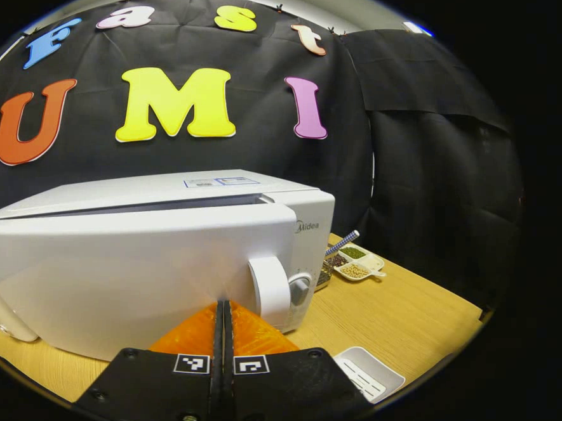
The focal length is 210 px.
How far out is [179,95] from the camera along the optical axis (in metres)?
0.438

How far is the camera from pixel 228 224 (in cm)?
12.3

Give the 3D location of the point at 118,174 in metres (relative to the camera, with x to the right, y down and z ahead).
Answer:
(-0.403, -0.111, 0.386)

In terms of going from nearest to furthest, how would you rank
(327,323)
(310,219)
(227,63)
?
(310,219)
(327,323)
(227,63)

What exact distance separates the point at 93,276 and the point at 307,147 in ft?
2.383

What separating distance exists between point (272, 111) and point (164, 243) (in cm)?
64.0

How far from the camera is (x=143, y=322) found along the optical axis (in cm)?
11.0

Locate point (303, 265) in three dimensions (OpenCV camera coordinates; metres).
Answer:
(0.024, 0.062, 0.198)

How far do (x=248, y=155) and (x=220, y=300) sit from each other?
529 millimetres

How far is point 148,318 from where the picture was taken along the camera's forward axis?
0.364ft

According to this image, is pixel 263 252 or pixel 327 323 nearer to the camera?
pixel 263 252

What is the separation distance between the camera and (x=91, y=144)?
0.319 m

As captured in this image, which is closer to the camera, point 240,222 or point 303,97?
point 240,222

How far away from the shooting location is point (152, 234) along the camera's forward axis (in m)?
0.100

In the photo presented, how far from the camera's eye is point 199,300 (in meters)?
0.127

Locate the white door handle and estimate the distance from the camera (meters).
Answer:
(270,290), 0.126 meters

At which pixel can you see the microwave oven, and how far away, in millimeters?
(143, 255), 100 millimeters

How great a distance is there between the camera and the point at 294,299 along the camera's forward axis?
20.5cm

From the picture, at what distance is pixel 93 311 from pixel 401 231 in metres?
1.004
